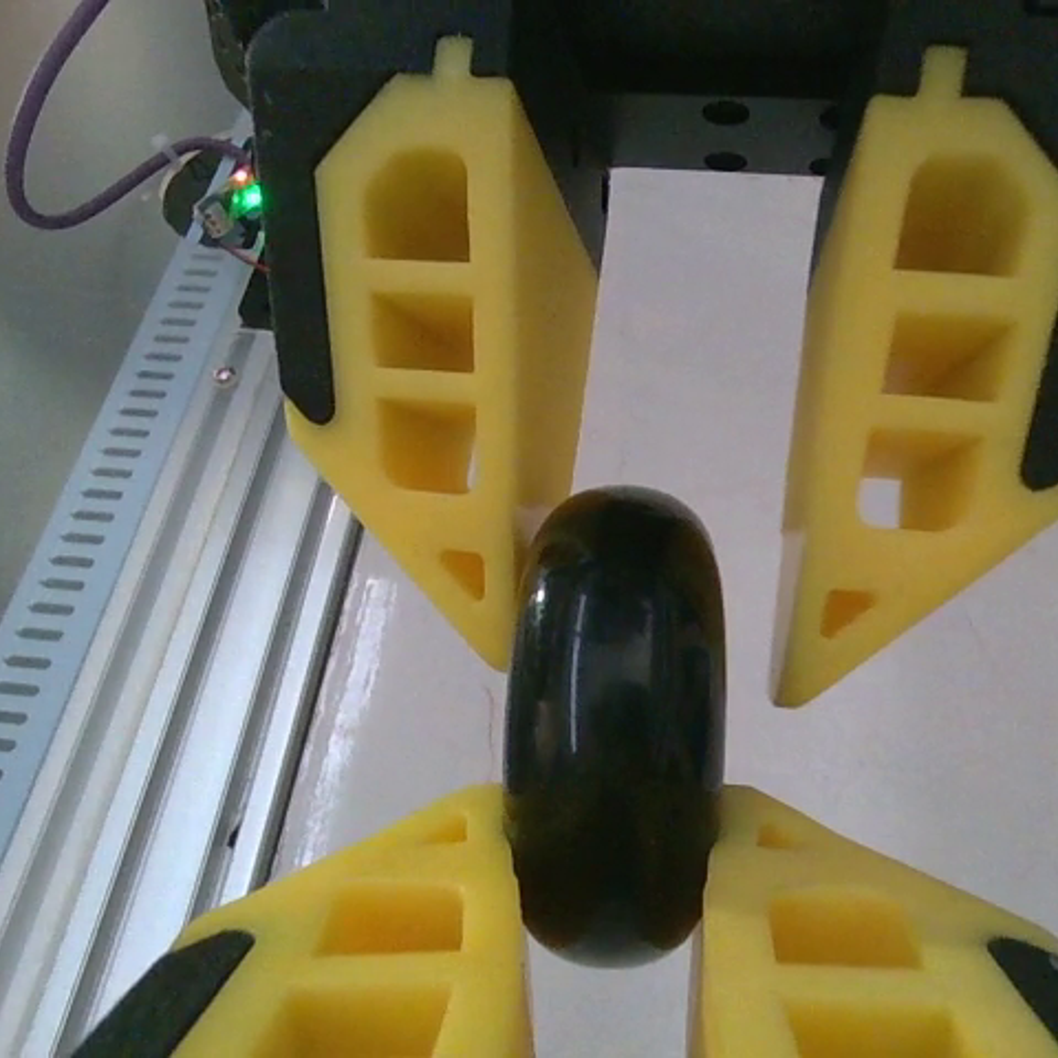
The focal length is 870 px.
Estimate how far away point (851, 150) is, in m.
0.075
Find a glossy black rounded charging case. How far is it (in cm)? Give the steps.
Location: (613, 664)
Edge pixels: (606, 966), (623, 488)
Span in pixels = √((623 − 606)² + (966 − 488)²) = 478 px
Real span ≈ 4.3 cm
Distance from the camera = focal length × real span / span in pixels = 870 × 4.3 / 478 = 7.8 cm
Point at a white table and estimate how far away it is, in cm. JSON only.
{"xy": [1006, 860], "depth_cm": 30.0}
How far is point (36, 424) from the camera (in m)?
0.392
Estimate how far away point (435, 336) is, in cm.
9.1
